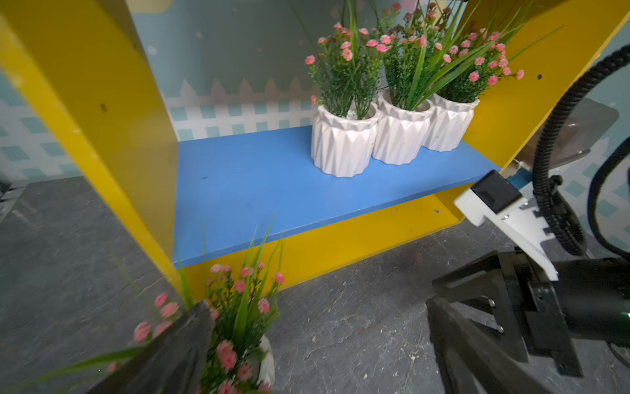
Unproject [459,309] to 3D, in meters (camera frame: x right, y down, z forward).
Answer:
(0.232, 0.182, 0.361)

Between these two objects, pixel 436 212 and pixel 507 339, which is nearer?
pixel 507 339

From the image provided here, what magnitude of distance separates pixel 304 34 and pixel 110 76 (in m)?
0.430

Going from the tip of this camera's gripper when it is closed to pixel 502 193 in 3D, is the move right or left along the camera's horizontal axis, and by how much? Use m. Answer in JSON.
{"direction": "right", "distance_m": 0.166}

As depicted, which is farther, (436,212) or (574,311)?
(436,212)

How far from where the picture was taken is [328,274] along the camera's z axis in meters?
0.365

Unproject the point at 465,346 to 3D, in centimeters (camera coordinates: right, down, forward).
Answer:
(4.9, 4.8, 7.2)

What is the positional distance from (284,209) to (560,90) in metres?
0.393

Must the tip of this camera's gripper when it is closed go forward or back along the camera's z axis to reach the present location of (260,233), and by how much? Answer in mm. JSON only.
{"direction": "forward", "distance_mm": 144}

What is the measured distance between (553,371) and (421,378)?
7.44 inches

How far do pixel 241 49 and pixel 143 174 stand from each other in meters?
0.384

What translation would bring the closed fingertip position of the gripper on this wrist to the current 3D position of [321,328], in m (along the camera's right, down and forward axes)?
(0.005, 0.131, 0.215)

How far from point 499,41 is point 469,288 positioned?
1.036 feet

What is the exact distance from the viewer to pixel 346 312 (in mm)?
328

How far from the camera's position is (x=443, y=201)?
48.8 cm

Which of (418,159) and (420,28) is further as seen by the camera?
(418,159)

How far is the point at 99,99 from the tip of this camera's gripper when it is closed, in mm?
174

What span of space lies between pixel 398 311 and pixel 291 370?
0.172 meters

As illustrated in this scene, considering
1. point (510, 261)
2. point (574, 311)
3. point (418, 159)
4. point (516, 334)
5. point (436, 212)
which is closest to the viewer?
point (574, 311)

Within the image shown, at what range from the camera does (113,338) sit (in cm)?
28.1

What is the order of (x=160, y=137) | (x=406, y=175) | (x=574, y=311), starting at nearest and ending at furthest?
(x=574, y=311), (x=160, y=137), (x=406, y=175)

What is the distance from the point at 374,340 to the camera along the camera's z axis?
306 mm

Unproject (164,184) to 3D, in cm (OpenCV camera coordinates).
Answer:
(-15.9, -0.7, 22.7)

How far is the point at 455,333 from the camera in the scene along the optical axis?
0.077 meters

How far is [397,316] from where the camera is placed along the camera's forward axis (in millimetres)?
330

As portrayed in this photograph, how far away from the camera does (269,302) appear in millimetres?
183

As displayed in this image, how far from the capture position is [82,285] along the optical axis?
318mm
